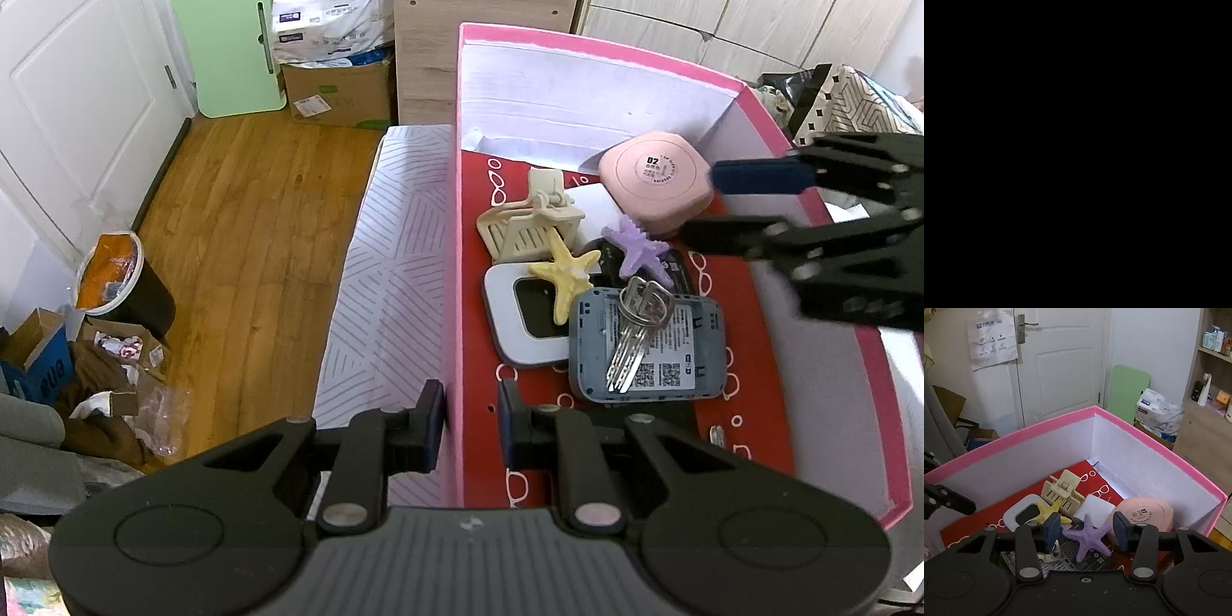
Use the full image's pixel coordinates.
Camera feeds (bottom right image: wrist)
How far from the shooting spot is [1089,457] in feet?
1.016

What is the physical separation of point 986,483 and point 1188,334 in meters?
1.320

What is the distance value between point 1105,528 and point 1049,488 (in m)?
0.079

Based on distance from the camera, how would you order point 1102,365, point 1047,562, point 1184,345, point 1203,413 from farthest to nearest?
point 1102,365
point 1184,345
point 1203,413
point 1047,562

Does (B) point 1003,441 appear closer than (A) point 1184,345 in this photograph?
Yes

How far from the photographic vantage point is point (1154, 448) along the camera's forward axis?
20.6 centimetres

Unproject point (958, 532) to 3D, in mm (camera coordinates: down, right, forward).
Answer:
(85, -152, 198)

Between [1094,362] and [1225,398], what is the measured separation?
1017 millimetres

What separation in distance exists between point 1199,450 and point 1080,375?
1.013 meters

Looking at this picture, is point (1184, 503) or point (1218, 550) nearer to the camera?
point (1218, 550)

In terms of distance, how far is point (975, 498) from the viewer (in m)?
0.213

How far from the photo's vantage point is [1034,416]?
1342 millimetres

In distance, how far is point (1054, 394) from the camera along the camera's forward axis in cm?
135.4

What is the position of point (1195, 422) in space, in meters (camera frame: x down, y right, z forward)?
(-0.213, 0.598, 0.843)

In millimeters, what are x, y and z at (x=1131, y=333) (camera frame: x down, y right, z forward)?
(-980, 384, 1190)

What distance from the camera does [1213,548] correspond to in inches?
2.42

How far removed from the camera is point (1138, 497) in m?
0.230

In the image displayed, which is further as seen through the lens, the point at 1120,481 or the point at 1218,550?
the point at 1120,481

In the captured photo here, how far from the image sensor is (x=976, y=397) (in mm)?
996

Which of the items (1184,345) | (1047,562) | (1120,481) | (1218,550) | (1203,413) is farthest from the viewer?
(1184,345)

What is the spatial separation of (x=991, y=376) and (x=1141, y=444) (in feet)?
3.545

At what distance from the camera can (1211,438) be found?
79.9cm

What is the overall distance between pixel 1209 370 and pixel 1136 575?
1.177m
